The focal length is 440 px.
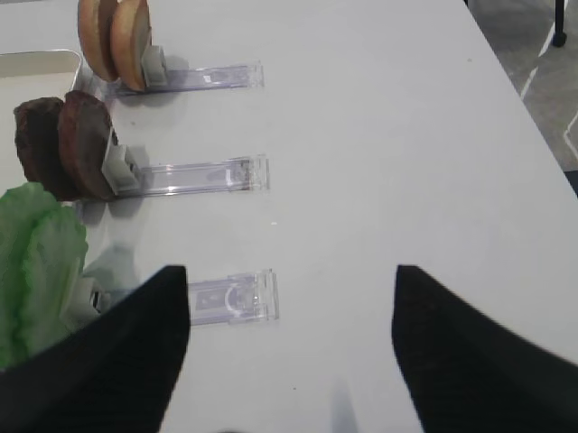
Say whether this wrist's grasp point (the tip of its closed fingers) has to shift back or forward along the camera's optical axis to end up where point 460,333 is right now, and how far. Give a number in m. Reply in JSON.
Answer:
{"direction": "back", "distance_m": 0.040}

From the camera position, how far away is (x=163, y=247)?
0.372m

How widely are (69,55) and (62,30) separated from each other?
3.52 inches

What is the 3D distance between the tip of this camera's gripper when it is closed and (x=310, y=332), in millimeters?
214

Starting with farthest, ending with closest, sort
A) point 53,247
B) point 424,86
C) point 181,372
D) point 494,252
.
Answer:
point 424,86, point 494,252, point 181,372, point 53,247

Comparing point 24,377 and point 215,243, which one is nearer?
point 24,377

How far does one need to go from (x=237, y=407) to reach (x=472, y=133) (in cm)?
32.9

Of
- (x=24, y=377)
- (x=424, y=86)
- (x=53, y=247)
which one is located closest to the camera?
(x=24, y=377)

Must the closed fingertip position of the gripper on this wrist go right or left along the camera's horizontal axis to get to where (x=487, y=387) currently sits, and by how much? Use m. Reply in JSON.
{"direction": "right", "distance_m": 0.031}

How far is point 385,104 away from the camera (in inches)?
18.44

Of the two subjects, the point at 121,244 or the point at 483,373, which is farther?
the point at 121,244

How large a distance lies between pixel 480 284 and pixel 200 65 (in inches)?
14.93

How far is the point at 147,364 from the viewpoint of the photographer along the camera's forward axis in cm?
9.2

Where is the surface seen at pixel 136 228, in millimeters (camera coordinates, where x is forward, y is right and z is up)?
(384, -134, -23)

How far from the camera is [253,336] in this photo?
0.323 metres

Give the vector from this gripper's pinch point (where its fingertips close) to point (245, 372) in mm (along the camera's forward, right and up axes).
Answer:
(187, -32, -93)

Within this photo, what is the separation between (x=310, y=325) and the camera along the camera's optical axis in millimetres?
327

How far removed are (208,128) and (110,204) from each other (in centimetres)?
12.3

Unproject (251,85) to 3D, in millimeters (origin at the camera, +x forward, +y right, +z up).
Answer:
(494, -45, 132)

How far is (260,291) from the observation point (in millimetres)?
344

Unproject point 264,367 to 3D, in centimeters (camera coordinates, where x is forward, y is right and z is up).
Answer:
(31.0, -1.9, -11.6)

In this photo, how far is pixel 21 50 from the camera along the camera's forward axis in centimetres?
53.8

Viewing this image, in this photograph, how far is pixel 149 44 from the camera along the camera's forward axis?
470mm

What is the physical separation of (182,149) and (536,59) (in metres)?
1.784

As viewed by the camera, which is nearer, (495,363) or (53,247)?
(495,363)

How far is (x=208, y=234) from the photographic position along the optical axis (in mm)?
378

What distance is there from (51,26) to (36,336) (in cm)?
46.5
